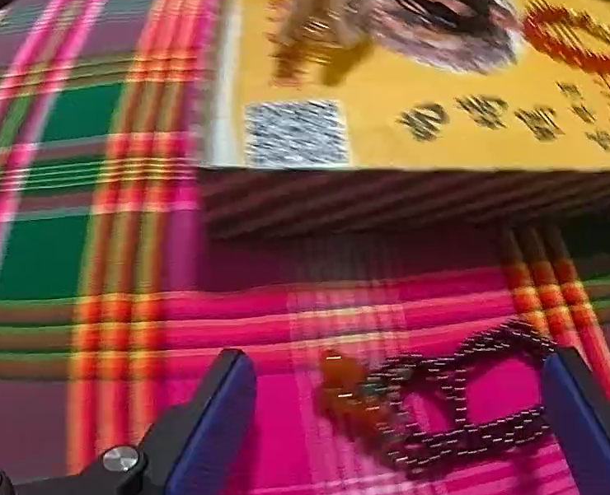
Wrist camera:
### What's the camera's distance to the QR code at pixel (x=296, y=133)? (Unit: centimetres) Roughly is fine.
Roughly 20 centimetres.

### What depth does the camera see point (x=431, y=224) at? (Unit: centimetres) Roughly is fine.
Roughly 17 centimetres.

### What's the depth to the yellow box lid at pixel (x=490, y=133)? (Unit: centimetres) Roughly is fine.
Roughly 20 centimetres.

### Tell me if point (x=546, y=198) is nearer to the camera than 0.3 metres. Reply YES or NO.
YES.

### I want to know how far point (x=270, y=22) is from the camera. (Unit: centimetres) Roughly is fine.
Roughly 25 centimetres.

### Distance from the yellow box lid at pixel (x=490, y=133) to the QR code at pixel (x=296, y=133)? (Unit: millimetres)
Roughly 82 millimetres.

